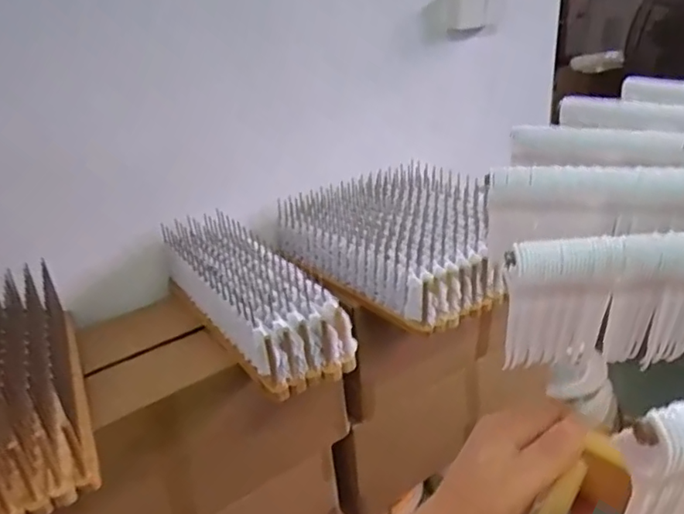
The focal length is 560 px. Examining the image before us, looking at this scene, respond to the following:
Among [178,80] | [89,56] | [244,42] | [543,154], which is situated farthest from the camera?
[244,42]

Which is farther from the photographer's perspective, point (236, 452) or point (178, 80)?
point (236, 452)

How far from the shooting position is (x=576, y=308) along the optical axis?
0.846 ft

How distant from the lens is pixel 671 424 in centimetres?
14.9

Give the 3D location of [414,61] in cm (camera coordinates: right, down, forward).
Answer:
(17.7, -47.7, 136.7)

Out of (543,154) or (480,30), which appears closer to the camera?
(543,154)

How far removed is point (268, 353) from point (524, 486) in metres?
0.589

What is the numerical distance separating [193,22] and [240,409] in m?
0.633

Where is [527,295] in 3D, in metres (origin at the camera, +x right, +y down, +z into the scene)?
(0.083, 0.017, 0.251)

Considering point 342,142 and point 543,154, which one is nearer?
point 543,154

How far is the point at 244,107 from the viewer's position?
103.1 centimetres

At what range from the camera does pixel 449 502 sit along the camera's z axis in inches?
12.03

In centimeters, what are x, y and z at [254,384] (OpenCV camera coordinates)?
(-15.4, 22.3, 98.1)

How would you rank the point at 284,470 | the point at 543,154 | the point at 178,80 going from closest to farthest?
the point at 543,154
the point at 178,80
the point at 284,470

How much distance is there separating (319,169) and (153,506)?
2.486 ft

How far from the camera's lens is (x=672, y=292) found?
251 mm

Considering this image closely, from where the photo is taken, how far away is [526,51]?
154.1 cm

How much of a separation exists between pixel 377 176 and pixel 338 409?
0.569 metres

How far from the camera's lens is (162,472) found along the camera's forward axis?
0.927 meters

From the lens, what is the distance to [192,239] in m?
1.094

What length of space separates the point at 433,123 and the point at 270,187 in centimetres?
51.0

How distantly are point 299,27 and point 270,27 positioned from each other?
0.094 m

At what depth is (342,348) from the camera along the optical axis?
2.883ft
